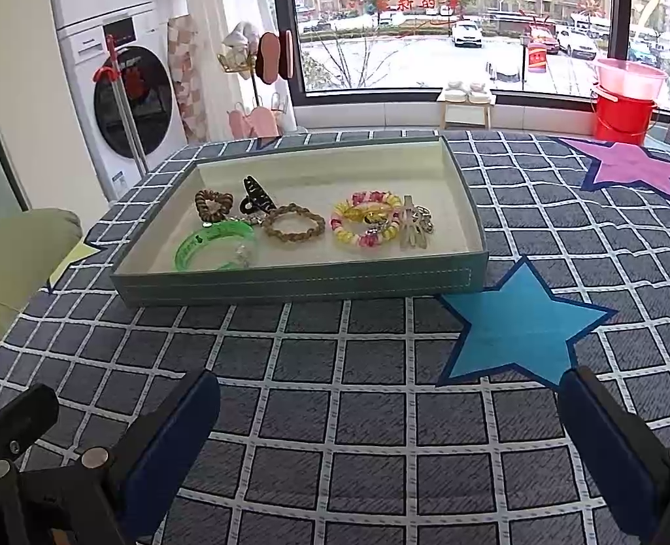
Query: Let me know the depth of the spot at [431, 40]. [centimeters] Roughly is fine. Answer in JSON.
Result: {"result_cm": 177}
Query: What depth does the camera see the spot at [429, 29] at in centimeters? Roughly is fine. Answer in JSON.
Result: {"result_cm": 173}
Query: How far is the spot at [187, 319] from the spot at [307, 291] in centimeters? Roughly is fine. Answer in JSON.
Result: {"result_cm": 10}
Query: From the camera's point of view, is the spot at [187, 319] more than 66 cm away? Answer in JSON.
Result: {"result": false}
